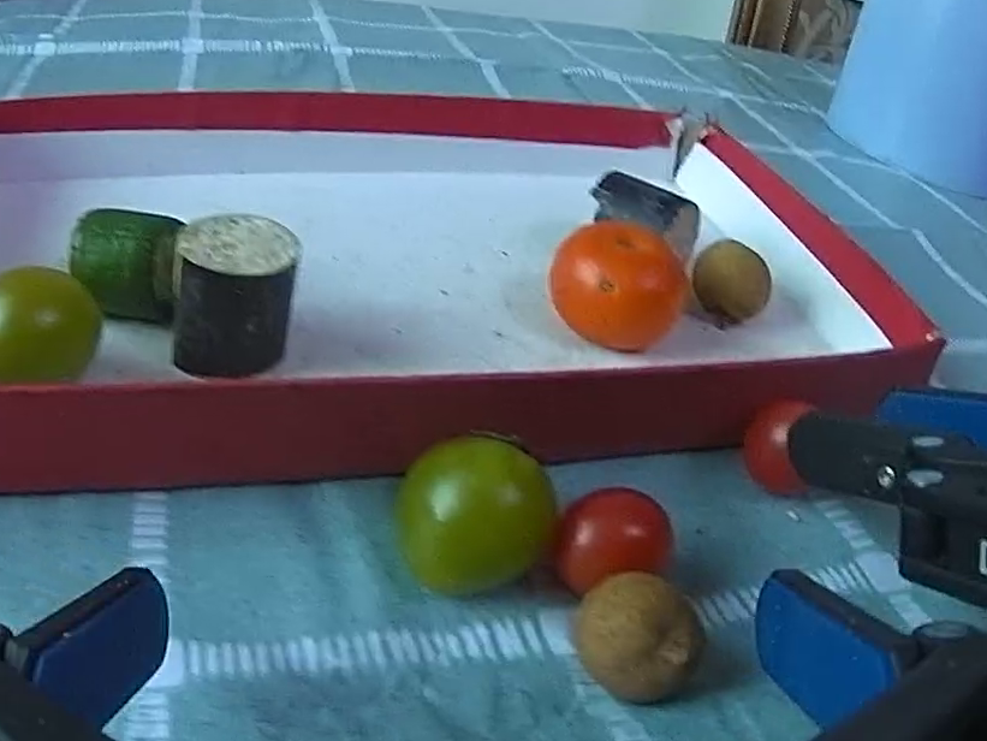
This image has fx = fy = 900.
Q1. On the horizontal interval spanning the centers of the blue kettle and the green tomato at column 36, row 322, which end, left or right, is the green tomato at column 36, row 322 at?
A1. left

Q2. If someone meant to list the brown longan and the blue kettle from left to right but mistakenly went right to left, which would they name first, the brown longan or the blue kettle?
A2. the blue kettle

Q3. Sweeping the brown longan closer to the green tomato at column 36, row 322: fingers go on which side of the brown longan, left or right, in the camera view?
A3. right

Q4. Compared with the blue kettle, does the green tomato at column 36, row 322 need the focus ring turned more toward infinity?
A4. no

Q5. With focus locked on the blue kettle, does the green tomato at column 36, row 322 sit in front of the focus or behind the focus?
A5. in front of the focus

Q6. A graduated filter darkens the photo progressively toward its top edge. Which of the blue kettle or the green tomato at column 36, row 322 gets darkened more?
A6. the blue kettle

